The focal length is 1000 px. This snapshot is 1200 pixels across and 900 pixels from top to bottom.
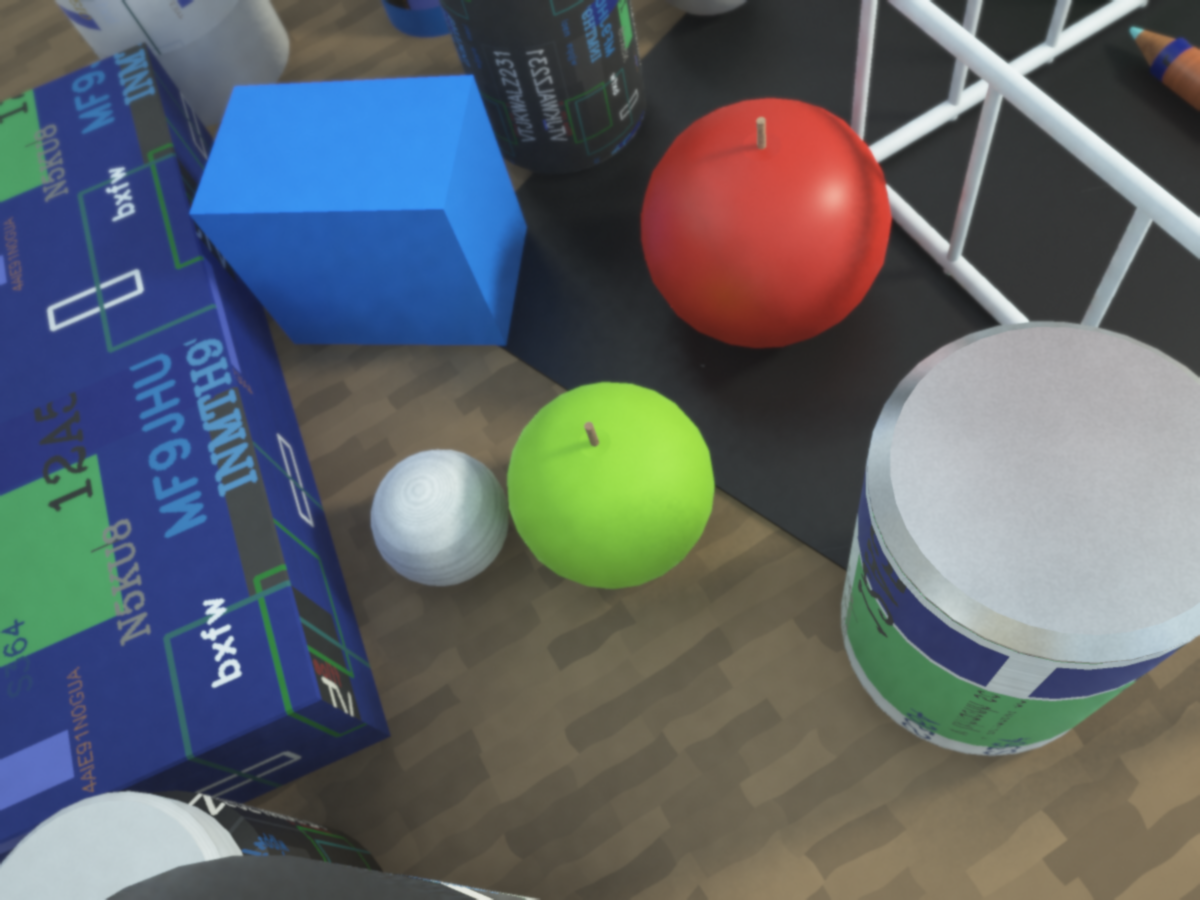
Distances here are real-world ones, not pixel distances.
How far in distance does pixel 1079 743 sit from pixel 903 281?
0.160 metres

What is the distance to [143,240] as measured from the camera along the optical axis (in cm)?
34.2

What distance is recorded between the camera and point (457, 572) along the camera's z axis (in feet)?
0.988

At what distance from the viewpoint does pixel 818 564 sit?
309 mm

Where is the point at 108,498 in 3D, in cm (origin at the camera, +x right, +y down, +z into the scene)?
(-14.7, 1.4, 29.8)

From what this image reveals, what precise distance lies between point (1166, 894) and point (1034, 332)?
0.515 ft

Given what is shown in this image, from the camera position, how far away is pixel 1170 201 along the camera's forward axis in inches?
9.41

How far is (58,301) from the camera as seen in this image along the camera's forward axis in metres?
0.336

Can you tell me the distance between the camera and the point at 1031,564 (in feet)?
0.614

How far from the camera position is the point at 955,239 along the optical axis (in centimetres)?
32.9

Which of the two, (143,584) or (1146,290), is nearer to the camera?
(143,584)

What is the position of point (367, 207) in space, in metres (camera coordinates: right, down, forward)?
(-0.070, -0.073, 0.300)

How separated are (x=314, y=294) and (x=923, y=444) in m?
0.225

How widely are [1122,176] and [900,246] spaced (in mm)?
111

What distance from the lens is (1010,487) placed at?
194 mm

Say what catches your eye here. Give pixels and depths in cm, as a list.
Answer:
- block [367,210]: 29.9 cm
- ball [439,517]: 29.2 cm

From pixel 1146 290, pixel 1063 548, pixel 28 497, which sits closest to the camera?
pixel 1063 548

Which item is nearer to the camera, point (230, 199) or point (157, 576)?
point (157, 576)
